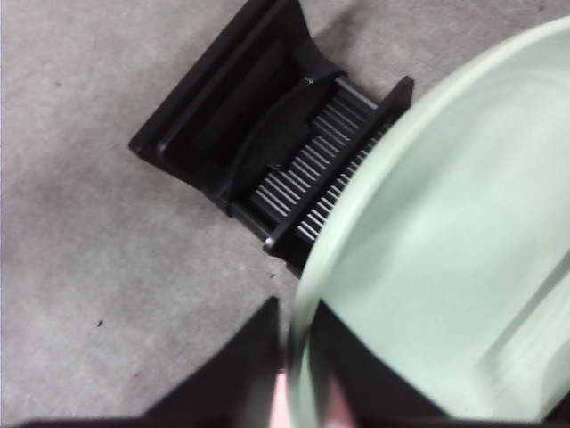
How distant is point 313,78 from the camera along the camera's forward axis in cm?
23.5

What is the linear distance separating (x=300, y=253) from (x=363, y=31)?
153 millimetres

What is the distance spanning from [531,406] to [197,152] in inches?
8.23

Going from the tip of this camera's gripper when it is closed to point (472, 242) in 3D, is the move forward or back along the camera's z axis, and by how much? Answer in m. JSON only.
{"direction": "forward", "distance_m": 0.037}

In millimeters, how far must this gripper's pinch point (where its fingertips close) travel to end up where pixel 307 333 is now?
19

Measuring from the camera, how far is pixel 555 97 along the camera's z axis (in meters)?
0.141

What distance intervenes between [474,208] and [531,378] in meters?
0.104

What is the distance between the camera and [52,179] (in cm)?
28.8

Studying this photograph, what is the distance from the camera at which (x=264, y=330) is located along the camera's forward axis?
0.320 feet

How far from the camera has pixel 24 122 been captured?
29.8 centimetres

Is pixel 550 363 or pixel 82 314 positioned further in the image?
pixel 82 314

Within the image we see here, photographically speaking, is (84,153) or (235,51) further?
(84,153)

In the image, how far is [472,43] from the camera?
24.9 centimetres

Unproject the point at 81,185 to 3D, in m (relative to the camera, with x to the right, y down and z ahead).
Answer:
(-0.148, -0.019, 0.283)

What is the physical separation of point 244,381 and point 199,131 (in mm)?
154

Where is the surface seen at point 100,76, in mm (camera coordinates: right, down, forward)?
(-139, -99, 292)

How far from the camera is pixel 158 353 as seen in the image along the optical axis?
25.8 centimetres

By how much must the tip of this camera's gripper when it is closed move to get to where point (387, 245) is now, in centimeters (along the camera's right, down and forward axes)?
(3.2, -1.8, 1.6)

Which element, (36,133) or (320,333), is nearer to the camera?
(320,333)

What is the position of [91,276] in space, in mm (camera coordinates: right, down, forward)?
(-136, 43, 273)

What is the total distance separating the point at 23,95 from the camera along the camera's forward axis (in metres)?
0.301

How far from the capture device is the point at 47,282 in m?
0.278

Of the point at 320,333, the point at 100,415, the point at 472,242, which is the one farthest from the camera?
the point at 100,415

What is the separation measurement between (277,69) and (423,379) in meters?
0.172

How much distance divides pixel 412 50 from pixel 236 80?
0.397 ft

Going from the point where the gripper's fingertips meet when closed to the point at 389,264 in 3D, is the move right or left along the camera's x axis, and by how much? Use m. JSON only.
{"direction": "right", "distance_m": 0.034}

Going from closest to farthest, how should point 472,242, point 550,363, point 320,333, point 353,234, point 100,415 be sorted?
1. point 320,333
2. point 353,234
3. point 472,242
4. point 550,363
5. point 100,415
